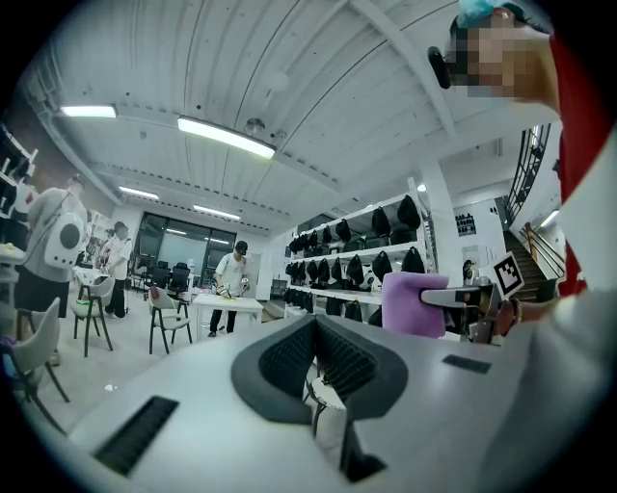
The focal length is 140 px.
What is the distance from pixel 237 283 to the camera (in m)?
2.133

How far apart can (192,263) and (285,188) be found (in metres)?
3.763

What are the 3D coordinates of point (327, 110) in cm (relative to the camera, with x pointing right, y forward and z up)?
(17.9, 127.8, 150.8)

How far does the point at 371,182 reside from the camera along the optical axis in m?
2.187

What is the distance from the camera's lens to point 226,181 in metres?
2.646

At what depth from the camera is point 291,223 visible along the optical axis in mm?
4181

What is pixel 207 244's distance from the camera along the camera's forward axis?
444.8 cm

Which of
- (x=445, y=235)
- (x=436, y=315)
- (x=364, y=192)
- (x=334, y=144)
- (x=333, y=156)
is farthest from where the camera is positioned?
(x=364, y=192)

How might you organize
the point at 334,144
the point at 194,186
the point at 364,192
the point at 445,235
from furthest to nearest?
1. the point at 194,186
2. the point at 364,192
3. the point at 334,144
4. the point at 445,235

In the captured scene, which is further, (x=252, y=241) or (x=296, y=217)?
(x=252, y=241)

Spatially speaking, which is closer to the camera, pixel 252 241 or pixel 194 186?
pixel 194 186

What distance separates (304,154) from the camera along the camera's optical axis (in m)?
1.982

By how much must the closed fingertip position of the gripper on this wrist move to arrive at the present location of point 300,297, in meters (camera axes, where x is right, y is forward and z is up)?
(-0.159, 1.830, -0.675)

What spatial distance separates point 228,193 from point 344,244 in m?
2.971

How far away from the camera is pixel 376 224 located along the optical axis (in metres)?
1.181

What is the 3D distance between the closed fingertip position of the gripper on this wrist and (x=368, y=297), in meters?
1.228

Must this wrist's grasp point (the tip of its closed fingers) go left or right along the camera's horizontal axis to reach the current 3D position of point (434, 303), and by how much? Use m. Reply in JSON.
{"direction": "right", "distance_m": 0.194}

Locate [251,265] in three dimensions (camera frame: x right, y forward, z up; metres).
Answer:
(-2.038, 4.702, -0.705)

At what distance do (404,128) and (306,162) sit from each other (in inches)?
58.14

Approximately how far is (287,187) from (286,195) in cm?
34.8

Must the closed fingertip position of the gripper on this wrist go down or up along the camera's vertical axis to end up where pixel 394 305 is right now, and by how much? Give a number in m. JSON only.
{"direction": "down", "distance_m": 0.054}

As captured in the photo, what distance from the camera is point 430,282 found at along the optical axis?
203mm

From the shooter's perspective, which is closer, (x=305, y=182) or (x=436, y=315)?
(x=436, y=315)

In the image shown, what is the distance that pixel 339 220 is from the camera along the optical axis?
1650 millimetres

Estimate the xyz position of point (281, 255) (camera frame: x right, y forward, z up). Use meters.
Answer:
(-1.128, 5.353, -0.415)

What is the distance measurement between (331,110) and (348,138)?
1.501ft

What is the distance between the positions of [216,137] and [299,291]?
2232 mm
